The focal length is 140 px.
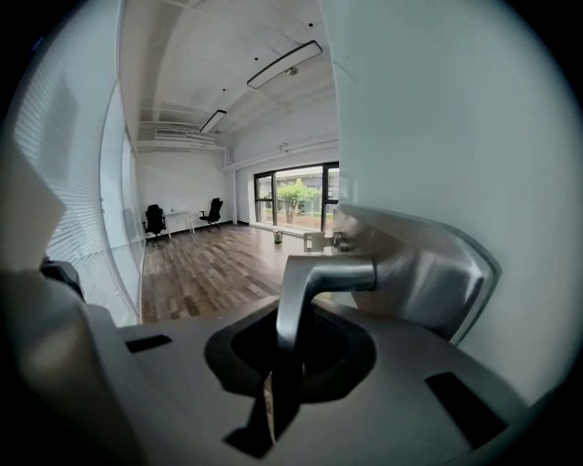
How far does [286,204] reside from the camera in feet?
13.415

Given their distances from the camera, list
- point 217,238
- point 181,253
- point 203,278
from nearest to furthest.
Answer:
point 203,278 → point 181,253 → point 217,238

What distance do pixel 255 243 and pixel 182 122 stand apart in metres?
4.213

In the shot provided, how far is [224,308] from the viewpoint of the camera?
1230mm

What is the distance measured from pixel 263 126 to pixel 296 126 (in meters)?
1.219

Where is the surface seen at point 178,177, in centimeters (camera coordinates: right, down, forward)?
(-375.5, -173.9, 357.8)

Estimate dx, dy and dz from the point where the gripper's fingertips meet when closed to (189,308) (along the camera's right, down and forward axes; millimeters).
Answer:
(-1095, 794, 1032)

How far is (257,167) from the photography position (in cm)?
426.5

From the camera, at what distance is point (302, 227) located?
12.748 feet

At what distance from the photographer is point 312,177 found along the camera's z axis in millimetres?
3326

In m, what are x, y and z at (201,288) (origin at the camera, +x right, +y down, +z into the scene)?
(-1.165, 0.751, 1.502)

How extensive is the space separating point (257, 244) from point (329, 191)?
2.085m

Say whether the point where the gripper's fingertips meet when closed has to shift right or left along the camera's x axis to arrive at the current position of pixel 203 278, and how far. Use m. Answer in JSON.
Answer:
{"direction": "left", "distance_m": 1.268}

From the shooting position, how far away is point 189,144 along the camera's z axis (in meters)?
3.300

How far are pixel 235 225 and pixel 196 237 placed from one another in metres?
1.638

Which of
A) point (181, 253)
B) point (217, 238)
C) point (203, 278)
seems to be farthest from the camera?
point (217, 238)

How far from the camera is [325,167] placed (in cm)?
300.3

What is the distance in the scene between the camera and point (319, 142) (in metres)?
2.277

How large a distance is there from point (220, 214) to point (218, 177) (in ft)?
4.642

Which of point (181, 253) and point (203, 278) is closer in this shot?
point (203, 278)

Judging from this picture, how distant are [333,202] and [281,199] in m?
1.687

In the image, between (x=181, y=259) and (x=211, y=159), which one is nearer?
(x=181, y=259)

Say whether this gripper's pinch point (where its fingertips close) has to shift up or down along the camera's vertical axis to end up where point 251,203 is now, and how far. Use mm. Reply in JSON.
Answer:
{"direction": "up", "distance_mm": 1007}

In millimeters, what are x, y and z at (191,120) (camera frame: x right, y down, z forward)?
(-2908, -3165, 2791)

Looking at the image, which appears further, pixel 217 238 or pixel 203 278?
pixel 217 238

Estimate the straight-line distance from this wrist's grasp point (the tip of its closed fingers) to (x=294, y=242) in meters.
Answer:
3.059

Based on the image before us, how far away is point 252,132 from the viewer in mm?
3625
